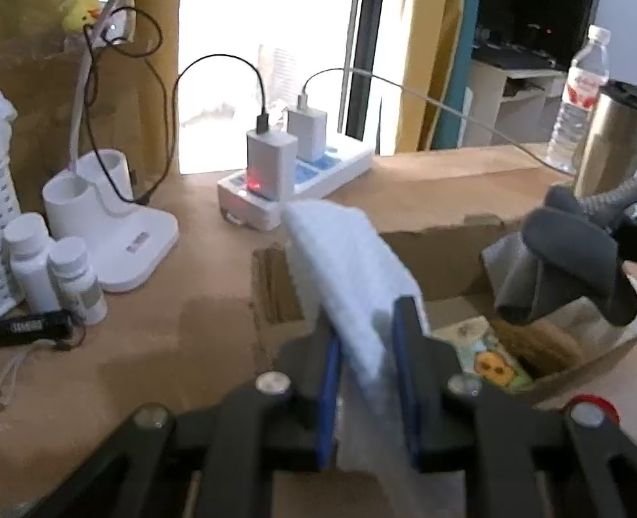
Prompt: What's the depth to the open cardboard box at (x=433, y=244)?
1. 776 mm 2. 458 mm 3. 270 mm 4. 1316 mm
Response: 3

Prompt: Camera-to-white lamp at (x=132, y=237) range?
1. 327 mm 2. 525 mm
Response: 1

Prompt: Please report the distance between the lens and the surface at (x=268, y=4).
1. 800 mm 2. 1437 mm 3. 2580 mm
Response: 2

